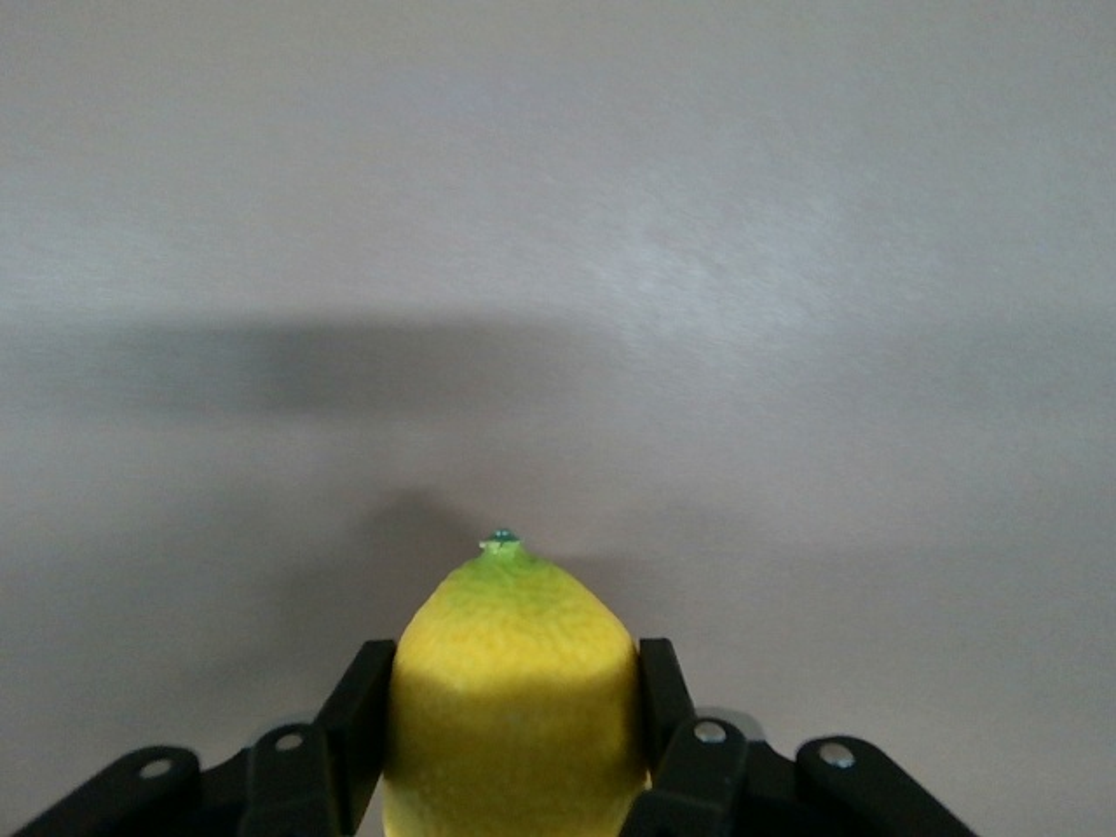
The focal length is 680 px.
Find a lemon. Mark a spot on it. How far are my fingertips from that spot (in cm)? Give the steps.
Where the fingertips would meet: pixel (517, 667), depth ≈ 16.4 cm
Lemon: pixel (513, 707), depth ≈ 13.7 cm
Ahead = object depth − fingertip depth = 13.7 − 16.4 = -2.7 cm
Right of the fingertips ≈ 0.1 cm
Down from the fingertips ≈ -0.1 cm
Distance = √(ahead² + right² + down²) = √((-2.7)² + 0.1² + (-0.1)²) = 2.7 cm
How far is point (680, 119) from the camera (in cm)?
20.2
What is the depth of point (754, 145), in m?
0.204
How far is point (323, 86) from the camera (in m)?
0.197
